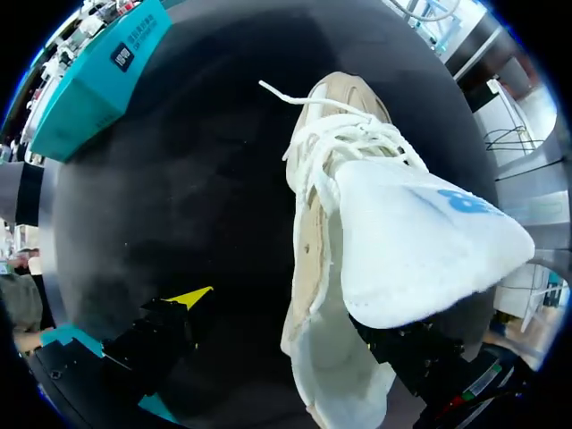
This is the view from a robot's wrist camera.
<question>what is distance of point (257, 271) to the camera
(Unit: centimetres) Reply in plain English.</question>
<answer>The camera is separated from point (257, 271) by 17.5 centimetres.</answer>
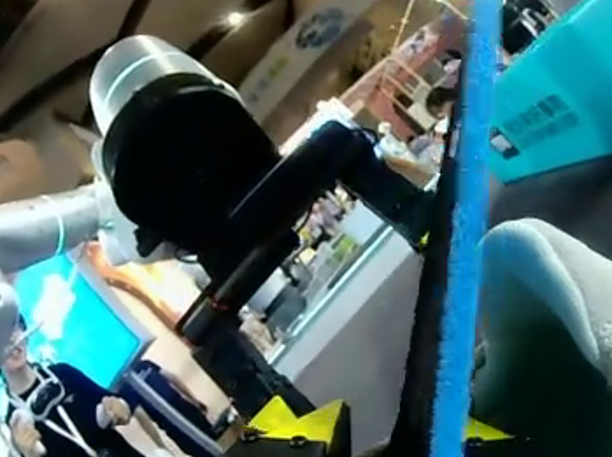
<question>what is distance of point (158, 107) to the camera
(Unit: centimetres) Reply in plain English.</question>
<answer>The camera is separated from point (158, 107) by 12.8 centimetres.</answer>
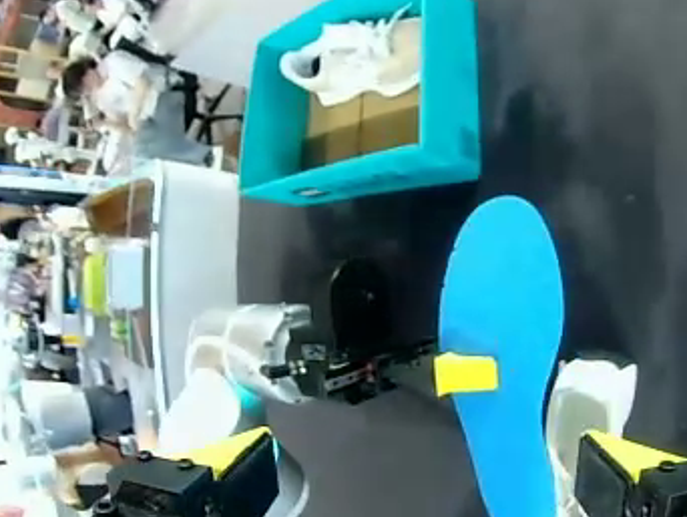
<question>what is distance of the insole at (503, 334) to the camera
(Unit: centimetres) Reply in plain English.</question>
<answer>The camera is separated from the insole at (503, 334) by 25.6 centimetres.</answer>
